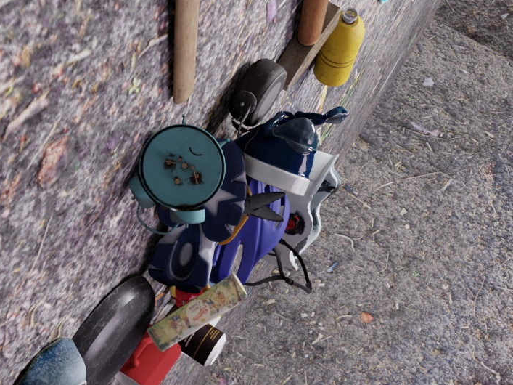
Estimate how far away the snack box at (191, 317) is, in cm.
98.7
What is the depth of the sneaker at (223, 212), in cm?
90.5
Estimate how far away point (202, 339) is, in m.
1.217
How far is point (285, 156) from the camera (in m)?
0.865
